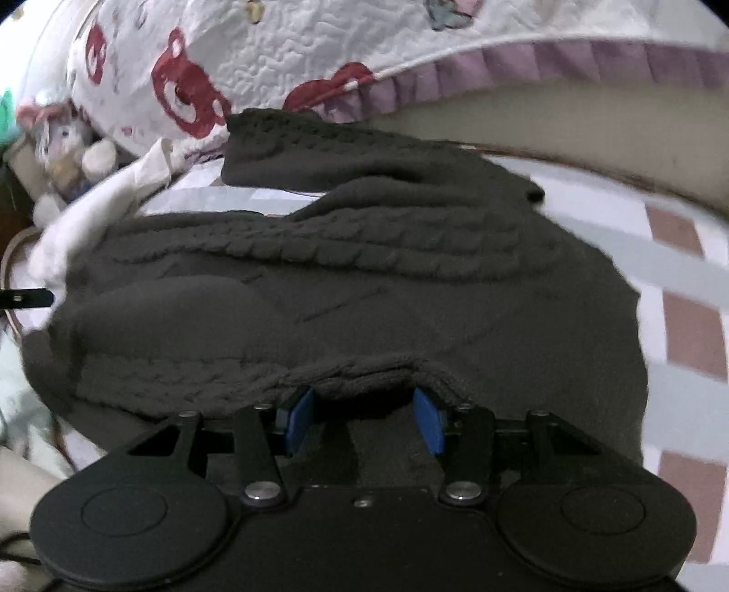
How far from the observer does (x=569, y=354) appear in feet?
0.49

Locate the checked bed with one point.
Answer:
(684, 273)

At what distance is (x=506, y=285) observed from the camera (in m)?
0.20

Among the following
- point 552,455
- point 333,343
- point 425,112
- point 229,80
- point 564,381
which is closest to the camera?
point 552,455

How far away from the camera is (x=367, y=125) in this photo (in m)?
0.42

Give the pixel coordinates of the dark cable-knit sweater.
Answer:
[346, 283]

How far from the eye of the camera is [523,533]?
42 millimetres

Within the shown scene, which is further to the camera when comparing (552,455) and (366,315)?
(366,315)

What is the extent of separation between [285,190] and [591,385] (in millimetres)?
380

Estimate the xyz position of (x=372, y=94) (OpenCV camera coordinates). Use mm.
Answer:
(8, -285, 370)

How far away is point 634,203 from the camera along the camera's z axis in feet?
0.80

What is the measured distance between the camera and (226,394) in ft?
0.55

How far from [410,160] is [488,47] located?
0.16m

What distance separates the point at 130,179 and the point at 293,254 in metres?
0.54

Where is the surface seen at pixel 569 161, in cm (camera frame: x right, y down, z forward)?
(23.3, -17.5, 30.6)

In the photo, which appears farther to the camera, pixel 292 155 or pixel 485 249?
pixel 292 155

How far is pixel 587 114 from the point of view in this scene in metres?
0.25

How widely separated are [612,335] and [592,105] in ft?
0.89

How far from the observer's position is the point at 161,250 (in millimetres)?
324
